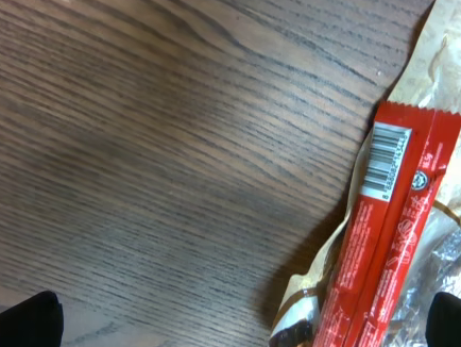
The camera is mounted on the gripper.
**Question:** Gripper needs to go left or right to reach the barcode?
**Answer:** Right.

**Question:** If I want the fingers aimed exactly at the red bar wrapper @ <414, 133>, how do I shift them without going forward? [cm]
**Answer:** Right: 7.4 centimeters / up: 3.0 centimeters.

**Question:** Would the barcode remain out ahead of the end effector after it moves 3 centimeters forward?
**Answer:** Yes.

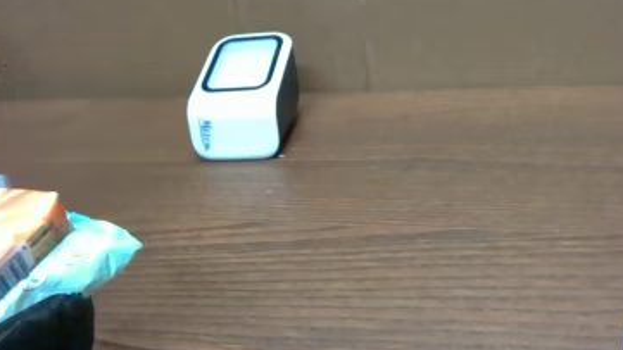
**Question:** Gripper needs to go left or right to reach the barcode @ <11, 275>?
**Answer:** Left.

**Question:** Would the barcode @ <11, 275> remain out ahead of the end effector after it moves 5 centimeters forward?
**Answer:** Yes.

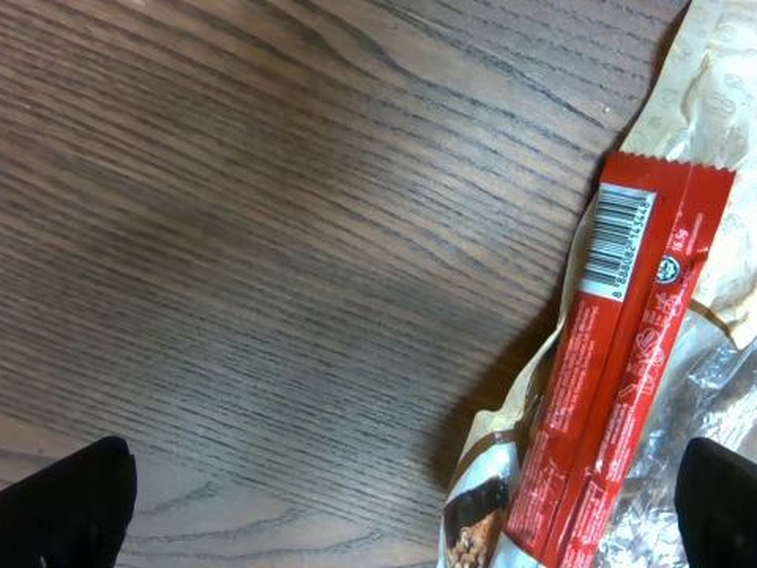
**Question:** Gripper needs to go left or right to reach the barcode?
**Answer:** Right.

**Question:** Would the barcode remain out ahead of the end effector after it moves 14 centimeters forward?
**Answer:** No.

